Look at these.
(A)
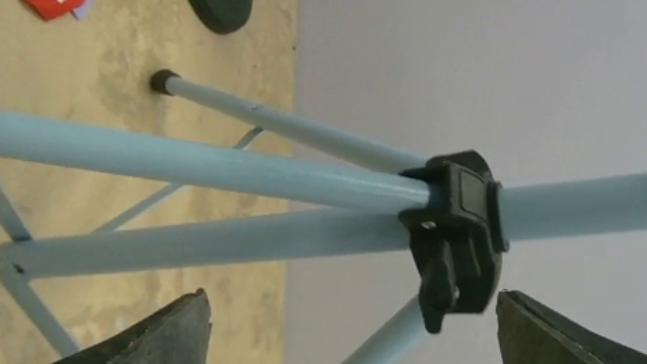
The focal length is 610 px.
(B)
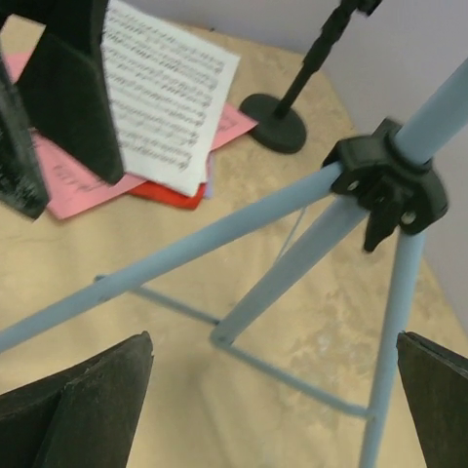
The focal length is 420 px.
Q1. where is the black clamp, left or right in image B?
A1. right

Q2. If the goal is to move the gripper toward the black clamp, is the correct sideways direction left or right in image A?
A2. right

